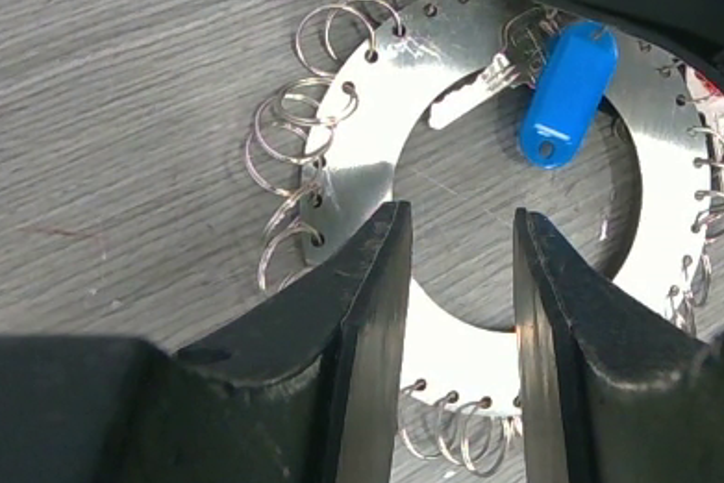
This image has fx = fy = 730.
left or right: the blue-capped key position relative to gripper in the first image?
Right
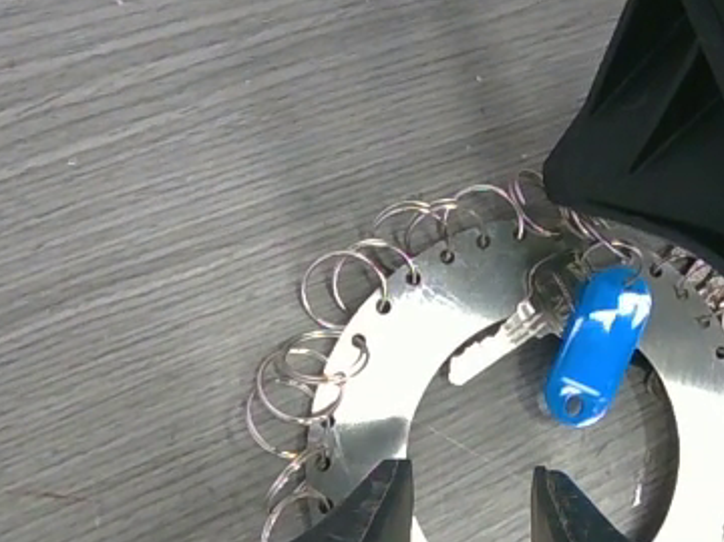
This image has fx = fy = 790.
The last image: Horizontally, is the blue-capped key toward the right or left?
Right
